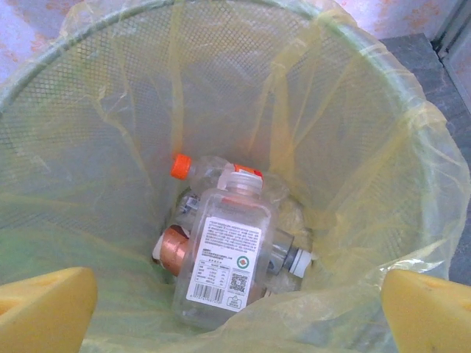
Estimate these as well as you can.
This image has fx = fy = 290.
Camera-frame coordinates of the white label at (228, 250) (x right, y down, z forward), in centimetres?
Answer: [-1.0, 7.6, 28.5]
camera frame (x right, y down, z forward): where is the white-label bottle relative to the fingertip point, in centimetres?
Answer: [-1.7, 6.7, 19.0]
